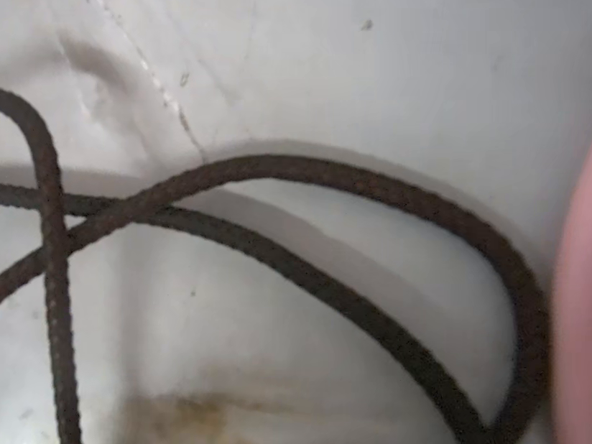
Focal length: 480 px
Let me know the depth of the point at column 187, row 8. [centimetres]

The camera depth at the point at column 187, row 8 is 10.2 cm.

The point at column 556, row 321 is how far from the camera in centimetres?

The photo places the point at column 556, row 321 at a depth of 9.5 cm.

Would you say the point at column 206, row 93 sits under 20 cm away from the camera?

Yep.

